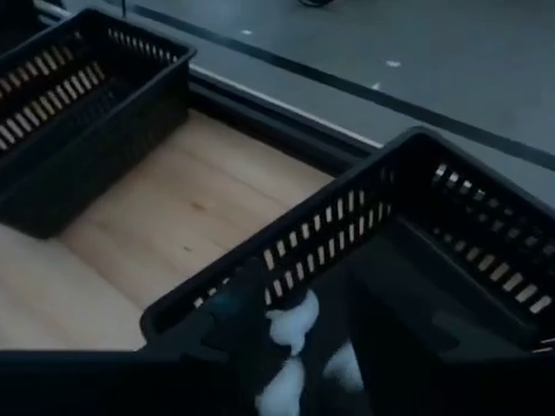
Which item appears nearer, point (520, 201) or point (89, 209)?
point (520, 201)

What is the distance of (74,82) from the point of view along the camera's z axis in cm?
28.1

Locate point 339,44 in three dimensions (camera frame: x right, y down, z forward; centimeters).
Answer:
(23.0, -61.1, 141.2)

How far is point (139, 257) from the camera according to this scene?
21.5 centimetres

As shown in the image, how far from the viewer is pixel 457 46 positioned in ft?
4.507

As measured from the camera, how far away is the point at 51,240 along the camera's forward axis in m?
0.225

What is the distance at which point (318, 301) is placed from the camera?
191 mm

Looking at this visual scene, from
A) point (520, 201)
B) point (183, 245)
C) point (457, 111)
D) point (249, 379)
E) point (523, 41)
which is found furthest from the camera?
point (523, 41)

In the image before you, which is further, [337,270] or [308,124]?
[308,124]

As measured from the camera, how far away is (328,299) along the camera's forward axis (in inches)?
7.58

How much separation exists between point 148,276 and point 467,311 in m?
0.167

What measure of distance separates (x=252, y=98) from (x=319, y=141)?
2.28 inches

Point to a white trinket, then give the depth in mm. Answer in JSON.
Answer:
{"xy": [293, 321], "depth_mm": 176}

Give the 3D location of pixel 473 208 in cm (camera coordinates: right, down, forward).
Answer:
(9.2, 0.0, 18.0)

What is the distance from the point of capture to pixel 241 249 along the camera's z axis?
153 millimetres

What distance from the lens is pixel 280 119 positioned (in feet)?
0.805

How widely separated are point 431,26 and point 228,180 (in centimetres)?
151.9

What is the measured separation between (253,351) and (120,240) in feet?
0.538
